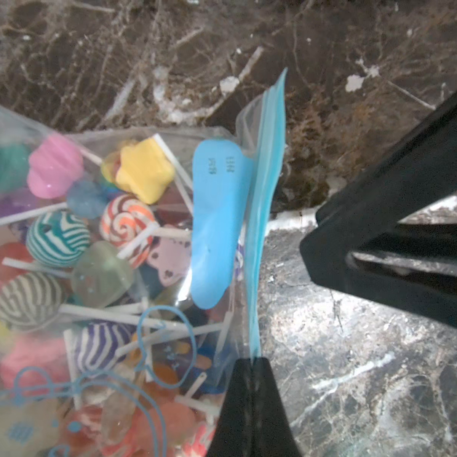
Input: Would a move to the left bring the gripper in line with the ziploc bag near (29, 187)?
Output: Yes.
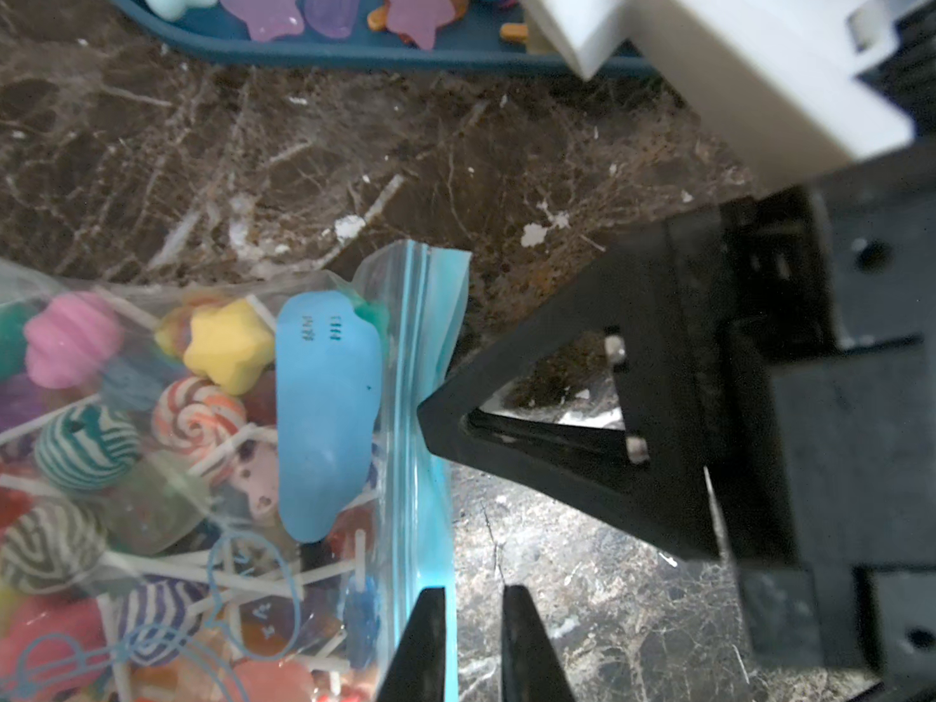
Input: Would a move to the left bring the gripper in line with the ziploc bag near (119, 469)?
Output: Yes.
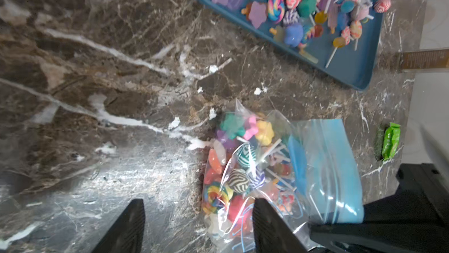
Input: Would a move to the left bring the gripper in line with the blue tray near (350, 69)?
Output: No.
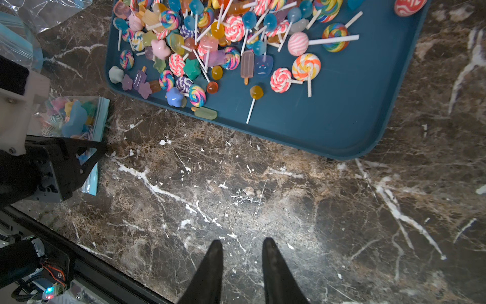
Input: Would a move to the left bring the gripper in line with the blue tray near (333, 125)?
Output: No.
